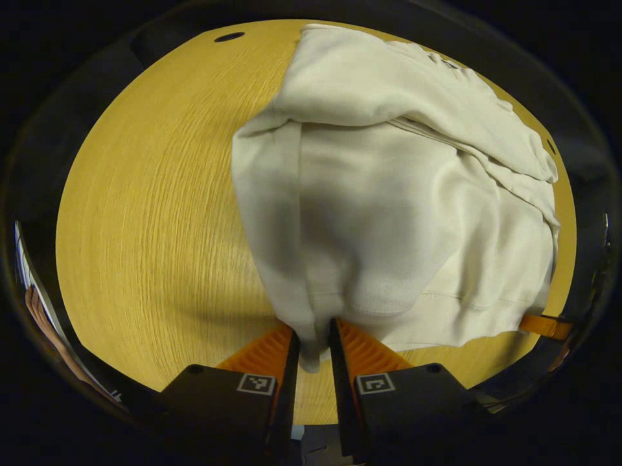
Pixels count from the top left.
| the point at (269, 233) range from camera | 12.7cm |
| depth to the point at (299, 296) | 12.4cm |
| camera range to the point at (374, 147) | 12.4cm |
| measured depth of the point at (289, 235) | 12.6cm |
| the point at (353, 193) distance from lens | 12.4cm |
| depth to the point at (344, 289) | 12.8cm |
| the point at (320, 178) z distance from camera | 12.6cm |
